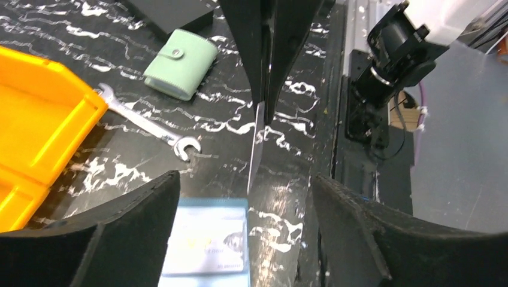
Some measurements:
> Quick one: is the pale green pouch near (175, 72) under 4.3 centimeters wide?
no
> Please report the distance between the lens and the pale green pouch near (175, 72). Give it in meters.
About 0.37 meters.
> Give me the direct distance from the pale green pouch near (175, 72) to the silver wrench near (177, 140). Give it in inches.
Estimated: 4 inches.
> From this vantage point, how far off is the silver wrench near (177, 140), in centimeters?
35 centimeters.
